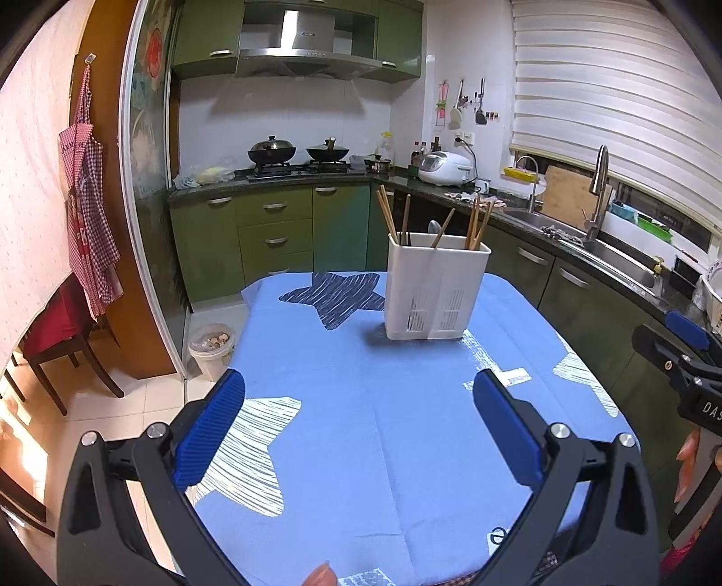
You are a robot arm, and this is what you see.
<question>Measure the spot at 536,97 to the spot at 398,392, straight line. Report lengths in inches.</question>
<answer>69.6 in</answer>
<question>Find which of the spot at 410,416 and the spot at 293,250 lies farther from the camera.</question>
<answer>the spot at 293,250</answer>
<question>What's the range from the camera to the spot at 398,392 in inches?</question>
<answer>13.5 in</answer>
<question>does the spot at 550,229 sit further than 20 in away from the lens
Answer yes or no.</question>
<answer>yes</answer>
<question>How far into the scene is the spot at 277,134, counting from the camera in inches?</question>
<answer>69.9 in</answer>
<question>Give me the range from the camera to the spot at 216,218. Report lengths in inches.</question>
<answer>55.3 in</answer>
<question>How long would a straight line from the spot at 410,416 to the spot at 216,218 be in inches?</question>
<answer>59.8 in</answer>
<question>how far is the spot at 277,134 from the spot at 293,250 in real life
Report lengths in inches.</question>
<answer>37.0 in</answer>
